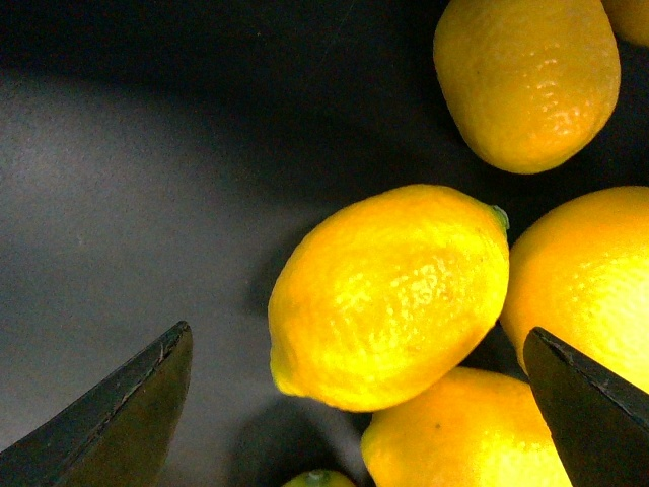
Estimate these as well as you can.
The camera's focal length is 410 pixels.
[request] how much deeper in the frame is the spot at x=437, y=176 than the spot at x=397, y=248
No need to be exact. Write numbers in words.
[reply] five centimetres
[request] how much deeper in the frame is the spot at x=187, y=451 than the spot at x=582, y=133
No need to be exact. Write numbers in words.
[reply] three centimetres
[request] how much deeper in the frame is the spot at x=303, y=188 than the spot at x=439, y=251
No need to be exact. Write numbers in words.
[reply] five centimetres
[request] How far are the spot at x=303, y=188 and the spot at x=439, y=251 from each other? No need to be exact. Write numbers in words.
[reply] six centimetres
[request] How far off is the spot at x=63, y=103 from whoever took this picture? No need to be exact. Write numbers in words.
[reply] thirteen centimetres
[request] Judging from the image, how far is the spot at x=63, y=103 from the spot at x=187, y=451? No need to be exact. Write numbers in words.
[reply] thirteen centimetres
